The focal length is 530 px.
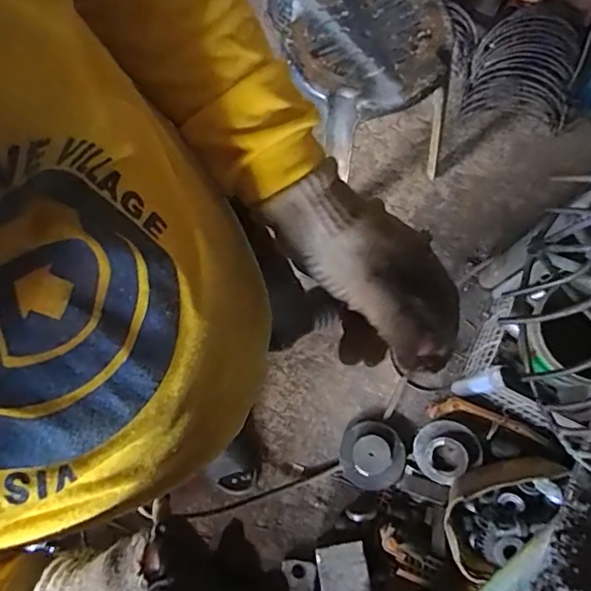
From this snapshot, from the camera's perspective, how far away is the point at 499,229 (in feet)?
4.438

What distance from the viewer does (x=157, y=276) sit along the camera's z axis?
0.254 m

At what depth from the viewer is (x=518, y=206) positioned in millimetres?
1349

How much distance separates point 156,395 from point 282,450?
1.001 m

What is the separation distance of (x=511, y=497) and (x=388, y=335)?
84.0cm

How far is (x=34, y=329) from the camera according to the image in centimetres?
22.5

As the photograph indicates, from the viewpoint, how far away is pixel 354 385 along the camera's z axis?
1260 mm

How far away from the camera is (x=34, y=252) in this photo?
21.5 centimetres

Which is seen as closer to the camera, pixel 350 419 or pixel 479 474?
pixel 479 474

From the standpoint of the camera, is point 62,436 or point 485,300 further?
point 485,300

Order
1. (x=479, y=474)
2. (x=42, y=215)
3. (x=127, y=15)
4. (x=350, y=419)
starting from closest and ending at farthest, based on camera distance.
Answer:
(x=42, y=215) → (x=127, y=15) → (x=479, y=474) → (x=350, y=419)

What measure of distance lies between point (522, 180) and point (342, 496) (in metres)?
0.908

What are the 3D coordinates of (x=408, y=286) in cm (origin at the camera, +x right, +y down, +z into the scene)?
(7.2, -0.6, 33.5)

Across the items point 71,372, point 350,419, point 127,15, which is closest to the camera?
point 71,372

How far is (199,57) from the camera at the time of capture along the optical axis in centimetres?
30.3

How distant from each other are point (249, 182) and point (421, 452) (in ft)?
2.994

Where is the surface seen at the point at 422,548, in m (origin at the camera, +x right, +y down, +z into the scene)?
(0.259, 0.516, 1.073)

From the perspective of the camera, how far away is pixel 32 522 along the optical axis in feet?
0.897

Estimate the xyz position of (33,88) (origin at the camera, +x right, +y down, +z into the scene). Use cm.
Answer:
(-8.4, -6.6, 16.7)

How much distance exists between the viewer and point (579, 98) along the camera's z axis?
4.523 ft

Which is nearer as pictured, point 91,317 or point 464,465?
point 91,317

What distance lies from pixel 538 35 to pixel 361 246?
127.1cm

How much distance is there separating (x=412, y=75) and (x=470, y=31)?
1.899 feet
